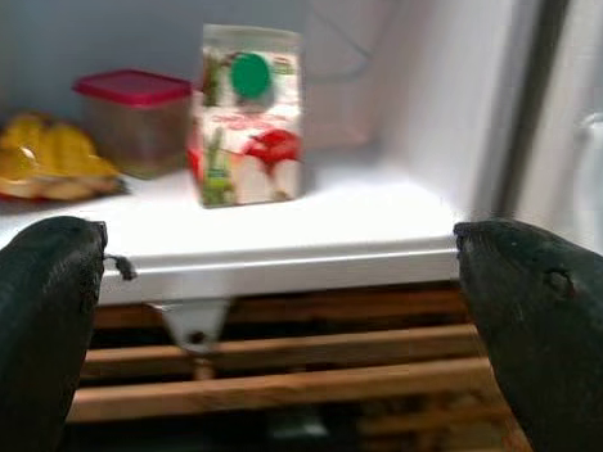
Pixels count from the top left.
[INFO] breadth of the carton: 7.2 cm
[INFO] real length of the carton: 11.9 cm
